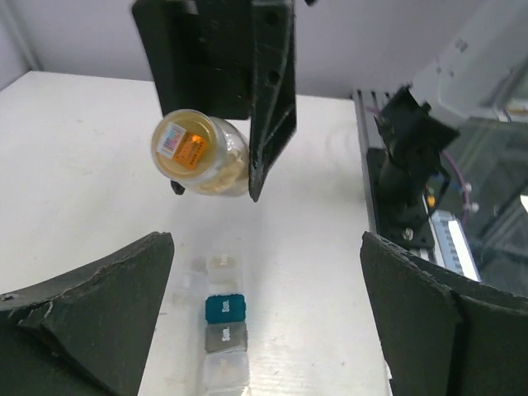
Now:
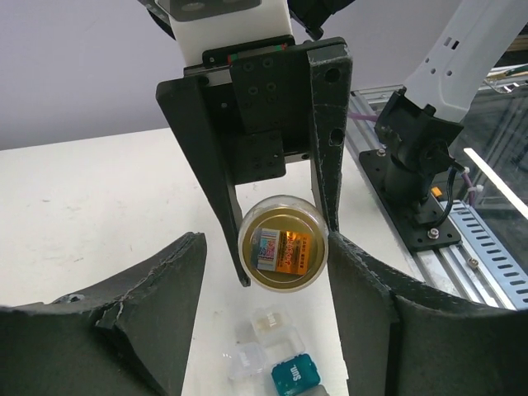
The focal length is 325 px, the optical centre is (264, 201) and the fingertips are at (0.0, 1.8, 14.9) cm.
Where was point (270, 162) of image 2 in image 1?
[234, 102]
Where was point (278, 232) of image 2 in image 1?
[184, 131]
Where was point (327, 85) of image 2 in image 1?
[267, 27]
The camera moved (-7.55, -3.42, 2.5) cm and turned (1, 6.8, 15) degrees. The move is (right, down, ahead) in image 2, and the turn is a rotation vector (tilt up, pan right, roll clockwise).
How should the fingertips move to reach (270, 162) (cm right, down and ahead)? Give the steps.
Same point in image 1: (234, 102)
Lens distortion: small
Without the rotation = (234, 102) rotated by (-1, -6.8, -15) degrees = (171, 122)
Disparity in x = 171 - 270 = -99 px
Pixels from centre = 171 - 264 = -93 px
Depth = (focal length * move right - pixels from centre * move ahead) / disparity = (325 * (-7.55) - (-93) * 2.5) / (-99) = (-2453.75 - (-232.5)) / (-99) = -2221.25 / (-99) = 22.4 cm
Right of the camera = (x - centre x) * depth / focal length = (270 - 264) * 22.4 / 325 = 0.4 cm
Down from the camera = (y - centre y) * depth / focal length = (162 - 201) * 22.4 / 325 = -2.7 cm
Offset = (right, down, depth) - fingertips = (0.4, -2.7, 22.4) - (0.0, 1.8, 14.9) = (0.4, -4.5, 7.5) cm
Between the fingers? no
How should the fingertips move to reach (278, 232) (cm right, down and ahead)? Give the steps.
Same point in image 1: (184, 131)
Lens distortion: small
Without the rotation = (184, 131) rotated by (-1, -6.8, -15) degrees = (127, 163)
Disparity in x = 127 - 278 = -151 px
Pixels from centre = 127 - 264 = -137 px
Depth = (focal length * move right - pixels from centre * move ahead) / disparity = (325 * (-7.55) - (-137) * 2.5) / (-151) = (-2453.75 - (-342.5)) / (-151) = -2111.25 / (-151) = 14.0 cm
Right of the camera = (x - centre x) * depth / focal length = (278 - 264) * 14.0 / 325 = 0.6 cm
Down from the camera = (y - centre y) * depth / focal length = (232 - 201) * 14.0 / 325 = 1.3 cm
Offset = (right, down, depth) - fingertips = (0.6, 1.3, 14.0) - (0.0, 1.8, 14.9) = (0.6, -0.5, -0.9) cm
Between the fingers? yes
